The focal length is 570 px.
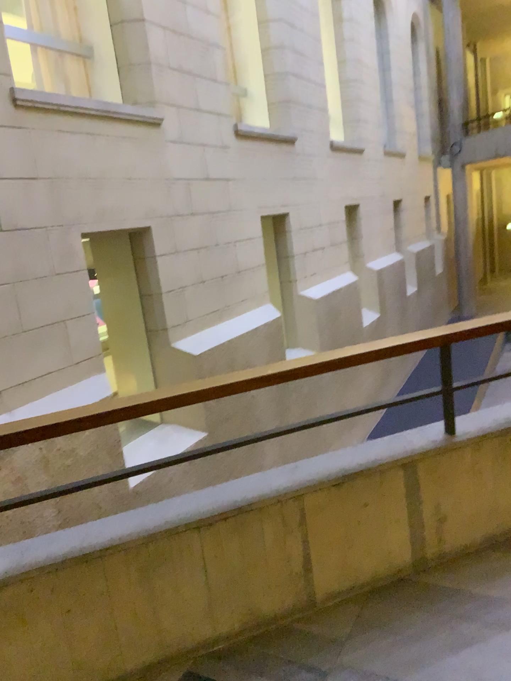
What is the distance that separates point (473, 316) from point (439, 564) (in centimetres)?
102

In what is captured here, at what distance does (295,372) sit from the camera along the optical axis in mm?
2008

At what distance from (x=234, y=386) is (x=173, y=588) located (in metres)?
0.71

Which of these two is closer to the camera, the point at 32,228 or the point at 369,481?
the point at 369,481

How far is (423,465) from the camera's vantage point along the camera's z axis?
2.22 meters

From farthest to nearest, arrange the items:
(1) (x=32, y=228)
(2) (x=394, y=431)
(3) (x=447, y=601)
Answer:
(1) (x=32, y=228), (2) (x=394, y=431), (3) (x=447, y=601)

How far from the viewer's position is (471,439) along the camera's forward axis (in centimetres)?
233

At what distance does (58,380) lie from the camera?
15.8ft

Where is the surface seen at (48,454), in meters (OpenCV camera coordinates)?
(-1.58, 0.93, 4.32)

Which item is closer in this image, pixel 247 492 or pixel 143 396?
pixel 143 396

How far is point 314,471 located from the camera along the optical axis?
217 centimetres

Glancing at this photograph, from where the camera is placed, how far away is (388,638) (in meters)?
1.91

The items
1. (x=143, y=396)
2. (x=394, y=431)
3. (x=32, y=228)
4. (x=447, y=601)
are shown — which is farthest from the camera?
(x=32, y=228)

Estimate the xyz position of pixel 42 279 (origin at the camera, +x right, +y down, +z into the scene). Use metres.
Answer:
(-1.77, -0.45, 4.72)

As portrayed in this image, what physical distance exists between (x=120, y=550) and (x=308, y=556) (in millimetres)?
692

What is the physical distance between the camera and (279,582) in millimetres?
2059

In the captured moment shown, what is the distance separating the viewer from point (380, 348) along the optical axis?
2.15m

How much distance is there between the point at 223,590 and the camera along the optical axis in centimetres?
198

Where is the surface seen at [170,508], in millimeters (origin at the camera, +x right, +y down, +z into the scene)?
(-300, 626, 2020)

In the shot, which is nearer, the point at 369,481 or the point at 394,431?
the point at 369,481

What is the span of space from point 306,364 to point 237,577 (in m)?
0.79

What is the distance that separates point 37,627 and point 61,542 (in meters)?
0.26

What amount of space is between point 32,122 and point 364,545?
4.11 metres
